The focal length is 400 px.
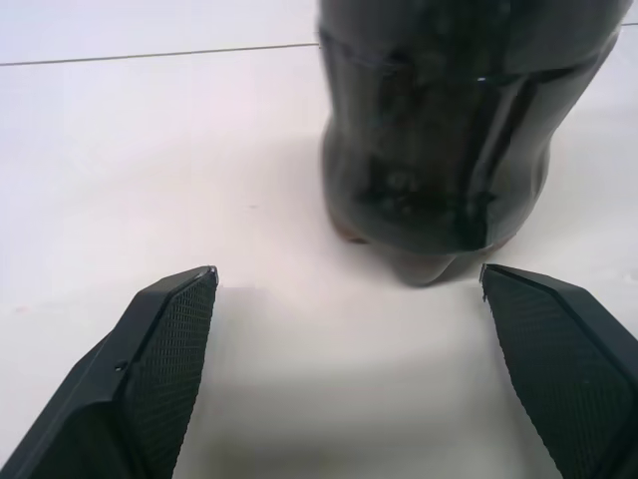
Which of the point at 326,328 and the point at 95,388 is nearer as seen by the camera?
the point at 95,388

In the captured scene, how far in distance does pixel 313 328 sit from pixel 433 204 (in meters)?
0.046

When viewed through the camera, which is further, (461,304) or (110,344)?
(461,304)

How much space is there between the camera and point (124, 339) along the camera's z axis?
6.4cm

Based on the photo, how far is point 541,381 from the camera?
0.242 feet

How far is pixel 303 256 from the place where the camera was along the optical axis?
0.387ft

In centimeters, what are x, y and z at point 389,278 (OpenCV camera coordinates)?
(2.1, 1.1, 11.4)

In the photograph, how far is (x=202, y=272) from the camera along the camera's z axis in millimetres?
91

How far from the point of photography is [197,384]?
8.2cm

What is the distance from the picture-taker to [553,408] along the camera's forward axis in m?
0.071

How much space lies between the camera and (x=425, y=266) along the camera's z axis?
10.3 cm

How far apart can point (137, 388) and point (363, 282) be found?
0.068m

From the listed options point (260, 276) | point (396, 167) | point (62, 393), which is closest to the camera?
point (62, 393)

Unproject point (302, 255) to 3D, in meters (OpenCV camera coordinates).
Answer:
(-0.005, 0.004, 0.118)

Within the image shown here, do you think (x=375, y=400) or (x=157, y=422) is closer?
(x=157, y=422)

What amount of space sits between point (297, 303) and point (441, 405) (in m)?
0.045

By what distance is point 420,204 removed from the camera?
0.084m

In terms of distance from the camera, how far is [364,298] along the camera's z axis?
4.37 inches

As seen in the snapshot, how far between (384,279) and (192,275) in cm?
5.4

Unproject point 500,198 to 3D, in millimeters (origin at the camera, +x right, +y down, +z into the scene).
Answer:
(41, -10, 87)

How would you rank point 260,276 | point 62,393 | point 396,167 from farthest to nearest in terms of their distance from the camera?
point 260,276 → point 396,167 → point 62,393

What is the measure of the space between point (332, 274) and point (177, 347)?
5.2 cm

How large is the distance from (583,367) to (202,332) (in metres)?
0.074
